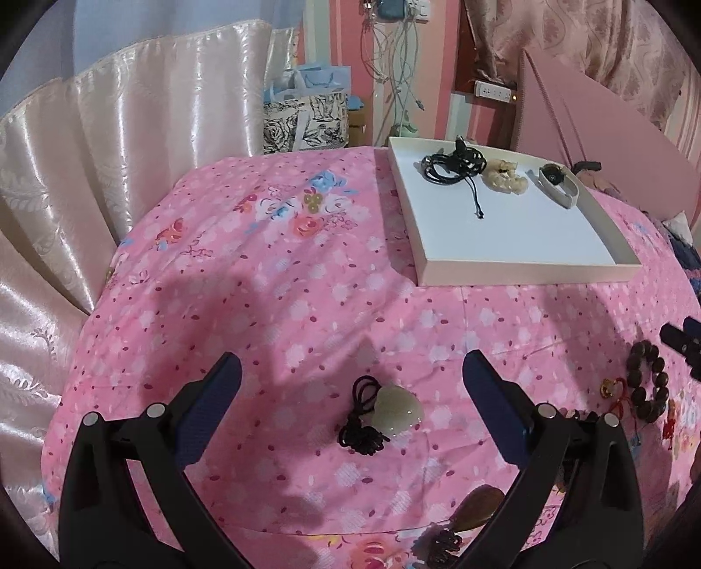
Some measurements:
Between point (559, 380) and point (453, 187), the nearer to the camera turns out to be point (559, 380).
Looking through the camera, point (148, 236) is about 252 mm away.
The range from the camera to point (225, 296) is 192 mm.
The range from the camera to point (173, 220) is 269 mm.
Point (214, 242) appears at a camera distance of 239 mm.
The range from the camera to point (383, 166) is 342 mm.
